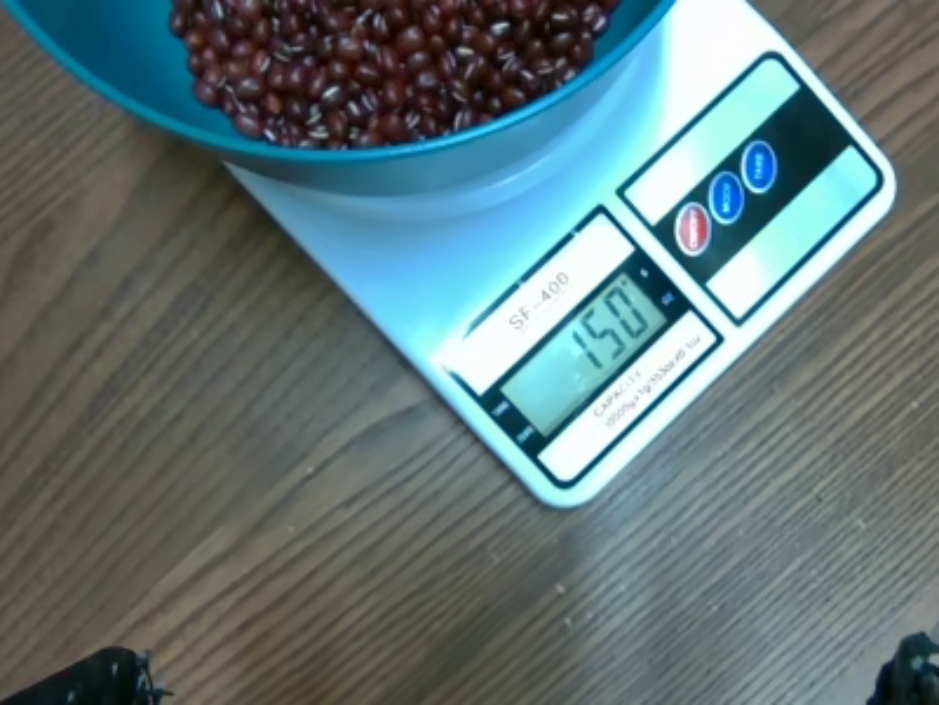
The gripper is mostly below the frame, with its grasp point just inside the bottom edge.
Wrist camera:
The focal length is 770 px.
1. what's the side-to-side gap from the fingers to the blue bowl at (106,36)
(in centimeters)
left 9.9 centimeters
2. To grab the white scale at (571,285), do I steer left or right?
right
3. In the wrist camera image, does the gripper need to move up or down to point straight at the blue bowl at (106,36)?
up
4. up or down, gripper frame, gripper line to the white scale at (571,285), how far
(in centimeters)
up 0.9 centimeters
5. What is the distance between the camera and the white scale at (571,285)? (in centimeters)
22.8 centimeters
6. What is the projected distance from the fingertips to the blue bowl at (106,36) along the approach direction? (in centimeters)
13.1 centimeters
